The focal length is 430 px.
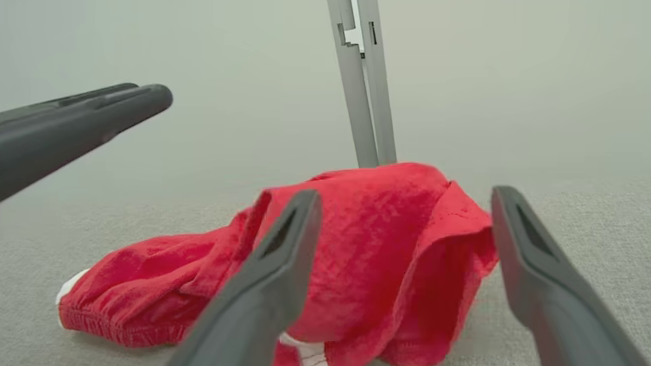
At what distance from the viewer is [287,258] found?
89 millimetres

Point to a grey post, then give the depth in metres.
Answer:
(355, 57), 0.707 metres

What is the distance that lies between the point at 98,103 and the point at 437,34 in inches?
22.54

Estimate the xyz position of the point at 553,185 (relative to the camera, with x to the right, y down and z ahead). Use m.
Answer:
(0.230, 0.003, 0.403)

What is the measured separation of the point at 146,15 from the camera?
2.547ft

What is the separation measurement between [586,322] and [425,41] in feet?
2.12

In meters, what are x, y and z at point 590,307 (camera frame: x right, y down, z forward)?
(0.046, 0.022, 0.068)

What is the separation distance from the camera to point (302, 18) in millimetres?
702

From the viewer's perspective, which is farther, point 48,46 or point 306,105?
point 48,46

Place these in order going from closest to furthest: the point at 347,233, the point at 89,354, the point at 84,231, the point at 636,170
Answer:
the point at 347,233, the point at 89,354, the point at 84,231, the point at 636,170

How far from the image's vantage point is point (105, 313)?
28.9cm

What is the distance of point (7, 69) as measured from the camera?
2.992ft

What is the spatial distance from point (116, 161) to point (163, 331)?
75.3 centimetres

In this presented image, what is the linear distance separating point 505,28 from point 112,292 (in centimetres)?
59.6

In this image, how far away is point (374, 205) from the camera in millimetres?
215

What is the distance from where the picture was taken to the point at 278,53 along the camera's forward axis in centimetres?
74.3

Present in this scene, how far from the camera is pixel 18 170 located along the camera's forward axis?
15.6 centimetres

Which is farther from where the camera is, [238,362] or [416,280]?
[416,280]
